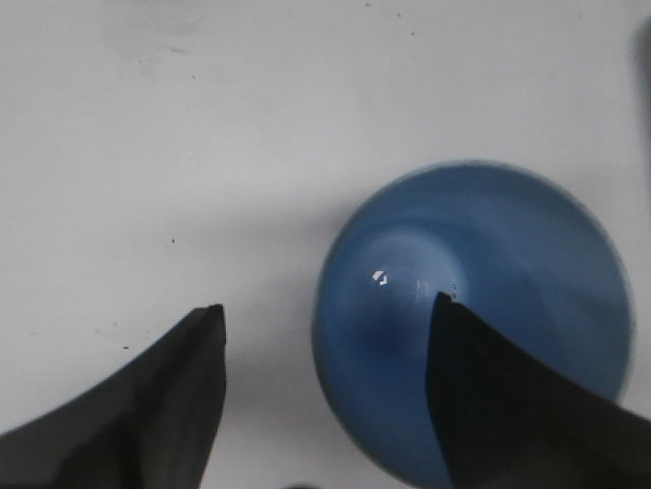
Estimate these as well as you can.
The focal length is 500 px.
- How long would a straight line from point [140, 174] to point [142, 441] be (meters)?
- 0.131 meters
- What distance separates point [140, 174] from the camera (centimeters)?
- 18.9 centimeters
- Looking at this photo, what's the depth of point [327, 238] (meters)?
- 0.193 meters
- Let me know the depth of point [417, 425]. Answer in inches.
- 5.6 inches
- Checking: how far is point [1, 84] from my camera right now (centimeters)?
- 18.7 centimeters
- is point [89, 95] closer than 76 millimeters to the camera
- no
